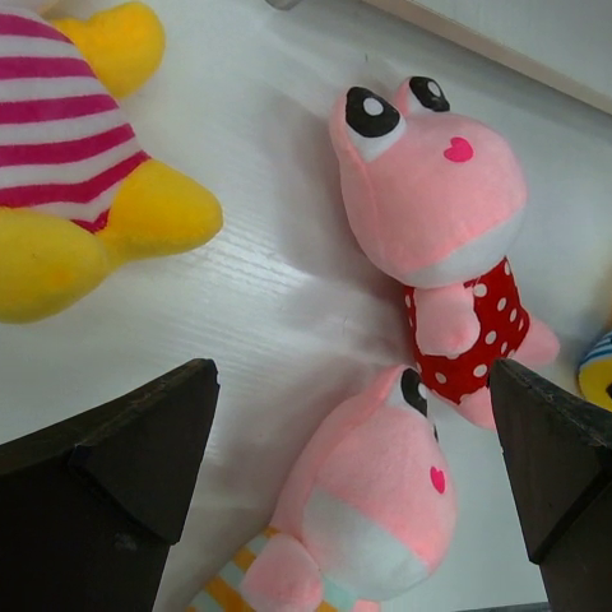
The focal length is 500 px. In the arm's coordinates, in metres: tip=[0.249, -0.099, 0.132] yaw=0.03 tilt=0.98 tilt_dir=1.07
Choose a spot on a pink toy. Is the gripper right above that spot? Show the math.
Pink toy: pixel (435, 190)
Where the gripper would land: (207, 328)
Offset right in the image ~ 0.079 m
Offset up in the image ~ 0.065 m
Image right, in the arm's axes = (cos(yaw), sin(yaw)) = (cos(0.03), sin(0.03)) = (1.000, 0.030)
Image up, in the arm's axes = (-sin(yaw), cos(yaw)) = (-0.030, 1.000)
Move = offset right * image right + offset up * image up = 0.079 * (1.000, 0.030) + 0.065 * (-0.030, 1.000) = (0.077, 0.067) m
Goal = tip + move = (0.249, -0.099) + (0.077, 0.067) = (0.326, -0.032) m
Length of the move = sqrt(0.077**2 + 0.067**2) = 0.102 m
Lined up (within 0.02 m)? 0.102 >= 0.02, so no
